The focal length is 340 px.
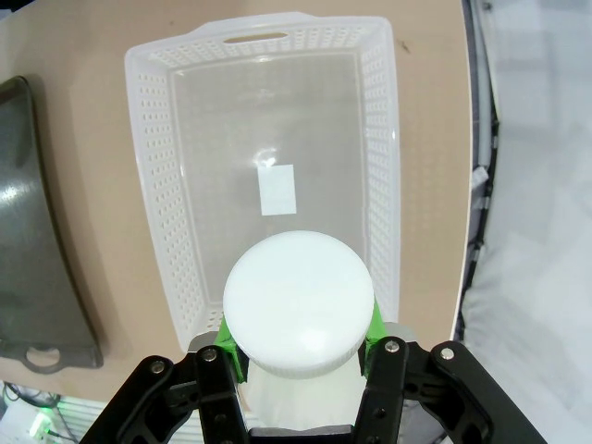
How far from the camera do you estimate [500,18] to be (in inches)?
34.70

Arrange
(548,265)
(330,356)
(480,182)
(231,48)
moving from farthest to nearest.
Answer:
1. (480,182)
2. (548,265)
3. (231,48)
4. (330,356)

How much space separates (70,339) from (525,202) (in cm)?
130.0

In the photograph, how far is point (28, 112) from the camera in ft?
0.934

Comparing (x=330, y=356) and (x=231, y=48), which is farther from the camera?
(x=231, y=48)

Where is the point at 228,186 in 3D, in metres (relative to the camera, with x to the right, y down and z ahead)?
(-0.069, -0.043, 0.331)

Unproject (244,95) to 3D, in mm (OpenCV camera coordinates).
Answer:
(-50, -128, 303)

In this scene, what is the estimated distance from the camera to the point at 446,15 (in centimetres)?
27.8

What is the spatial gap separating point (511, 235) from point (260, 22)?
119.1 centimetres

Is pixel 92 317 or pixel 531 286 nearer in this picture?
pixel 92 317

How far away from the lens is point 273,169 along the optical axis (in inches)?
12.88

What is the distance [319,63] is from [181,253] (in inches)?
9.02

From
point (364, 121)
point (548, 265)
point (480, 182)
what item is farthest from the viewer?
point (480, 182)

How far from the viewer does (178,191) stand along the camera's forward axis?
12.58 inches

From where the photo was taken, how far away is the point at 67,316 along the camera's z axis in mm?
374

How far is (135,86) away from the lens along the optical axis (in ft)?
0.759

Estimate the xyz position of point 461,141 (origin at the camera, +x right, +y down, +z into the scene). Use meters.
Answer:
(0.176, -0.093, 0.324)

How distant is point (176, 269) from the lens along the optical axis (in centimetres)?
30.5

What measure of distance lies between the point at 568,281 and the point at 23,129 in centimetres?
134.6

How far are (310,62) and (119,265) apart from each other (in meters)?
0.306

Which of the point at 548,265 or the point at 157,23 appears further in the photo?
the point at 548,265

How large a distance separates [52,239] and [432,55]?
1.581 ft

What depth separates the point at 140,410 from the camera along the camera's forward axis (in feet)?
0.266
